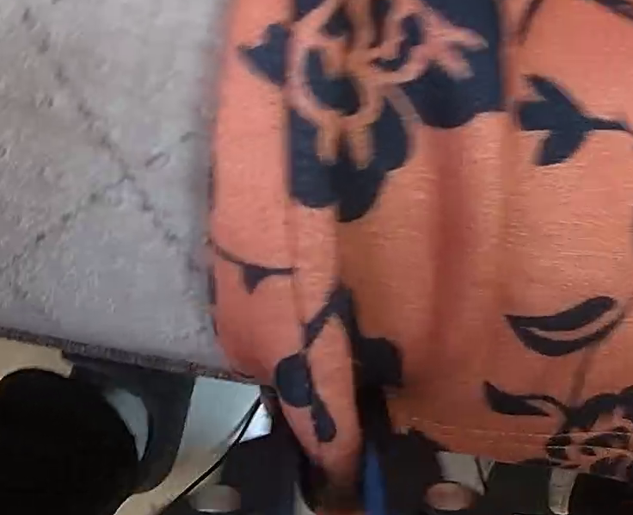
Tell me the distance between the surface at (374,282) and the surface at (222,194). Measure in centimeters.
=> Approx. 3.2 centimetres.
Tell me the distance between the surface at (191,0) and the surface at (3,189). Measure in centimeters.
=> Approx. 4.9 centimetres.
Tell me the distance between the surface at (115,154) and the surface at (230,239). Measure in centimeters.
=> Approx. 2.7 centimetres.
